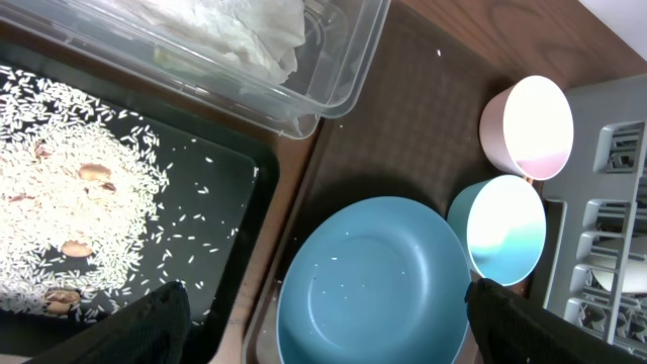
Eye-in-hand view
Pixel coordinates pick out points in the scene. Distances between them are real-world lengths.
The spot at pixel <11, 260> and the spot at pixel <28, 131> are 9 centimeters apart.
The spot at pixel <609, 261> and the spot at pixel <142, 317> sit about 46 centimeters from each other.
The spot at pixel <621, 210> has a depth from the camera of 36 centimeters.
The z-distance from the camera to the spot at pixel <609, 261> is 36 centimeters.
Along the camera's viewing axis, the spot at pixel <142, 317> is 7 centimeters out.
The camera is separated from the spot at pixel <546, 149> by 40 centimeters.
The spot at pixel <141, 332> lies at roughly 7 centimeters from the camera.
